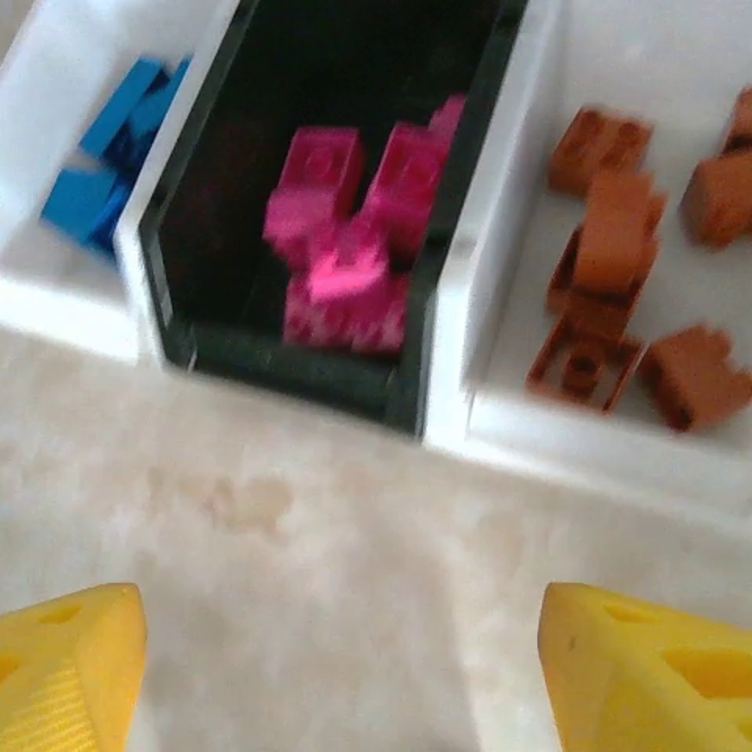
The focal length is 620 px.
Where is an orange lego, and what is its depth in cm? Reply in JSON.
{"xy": [694, 384], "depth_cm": 20.4}
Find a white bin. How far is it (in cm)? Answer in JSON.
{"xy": [663, 61], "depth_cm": 23.9}
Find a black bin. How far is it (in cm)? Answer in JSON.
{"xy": [364, 63], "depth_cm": 29.2}
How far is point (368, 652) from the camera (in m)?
0.242
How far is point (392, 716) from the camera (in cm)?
23.2
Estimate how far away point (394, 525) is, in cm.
25.3
